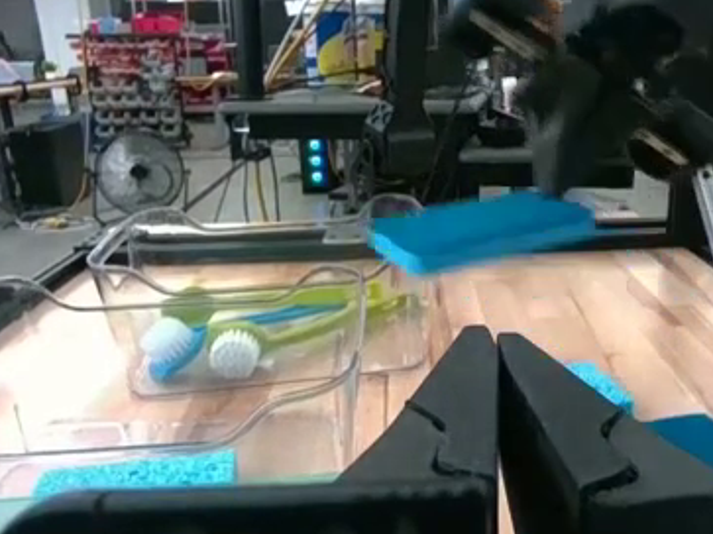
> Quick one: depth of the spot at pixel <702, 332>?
It's roughly 51.9 centimetres from the lens.
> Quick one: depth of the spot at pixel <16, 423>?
It's roughly 46.5 centimetres from the lens.
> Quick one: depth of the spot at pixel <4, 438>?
It's roughly 44.8 centimetres from the lens.
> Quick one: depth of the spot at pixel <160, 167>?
It's roughly 376.4 centimetres from the lens.
